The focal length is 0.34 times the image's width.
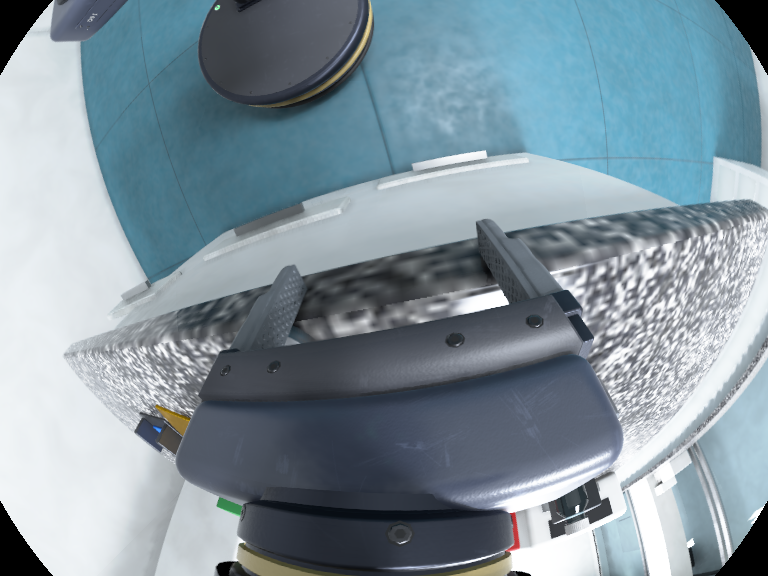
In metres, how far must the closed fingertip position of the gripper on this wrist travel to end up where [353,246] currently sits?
0.242

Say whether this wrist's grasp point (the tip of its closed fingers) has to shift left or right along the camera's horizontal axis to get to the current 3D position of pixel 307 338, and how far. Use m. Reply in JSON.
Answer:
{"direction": "left", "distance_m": 0.046}

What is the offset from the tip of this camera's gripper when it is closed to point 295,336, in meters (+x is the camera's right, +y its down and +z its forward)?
(-0.052, 0.047, -0.008)

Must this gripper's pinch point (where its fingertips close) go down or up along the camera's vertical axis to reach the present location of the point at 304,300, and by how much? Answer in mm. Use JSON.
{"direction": "down", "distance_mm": 27}

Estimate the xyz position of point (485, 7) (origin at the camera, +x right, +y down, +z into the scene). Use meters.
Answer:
(0.382, -1.055, 0.533)

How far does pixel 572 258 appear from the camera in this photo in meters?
0.123

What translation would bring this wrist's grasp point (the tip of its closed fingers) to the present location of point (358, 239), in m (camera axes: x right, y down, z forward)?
(-0.041, -0.057, 0.254)

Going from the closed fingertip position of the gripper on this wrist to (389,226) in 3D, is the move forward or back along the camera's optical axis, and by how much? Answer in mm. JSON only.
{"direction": "forward", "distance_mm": 268}

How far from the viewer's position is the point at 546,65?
633 mm

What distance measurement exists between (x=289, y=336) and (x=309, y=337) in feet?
0.044

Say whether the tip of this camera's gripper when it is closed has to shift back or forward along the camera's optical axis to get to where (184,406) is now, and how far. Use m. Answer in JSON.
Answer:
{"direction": "forward", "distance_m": 0.090}

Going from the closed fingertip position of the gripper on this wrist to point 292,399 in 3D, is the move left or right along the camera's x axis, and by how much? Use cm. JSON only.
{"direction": "left", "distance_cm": 2.4}

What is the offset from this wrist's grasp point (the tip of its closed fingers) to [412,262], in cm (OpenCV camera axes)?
(1.7, 0.3, 0.9)

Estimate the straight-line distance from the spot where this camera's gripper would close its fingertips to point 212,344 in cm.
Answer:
14.6

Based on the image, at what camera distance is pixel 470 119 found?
809 millimetres

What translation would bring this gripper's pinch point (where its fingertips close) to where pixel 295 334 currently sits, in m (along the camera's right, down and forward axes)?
(-0.053, 0.046, -0.007)

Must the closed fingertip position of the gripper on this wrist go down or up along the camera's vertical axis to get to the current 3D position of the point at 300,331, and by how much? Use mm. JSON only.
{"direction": "down", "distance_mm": 45}

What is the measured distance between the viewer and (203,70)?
0.506m
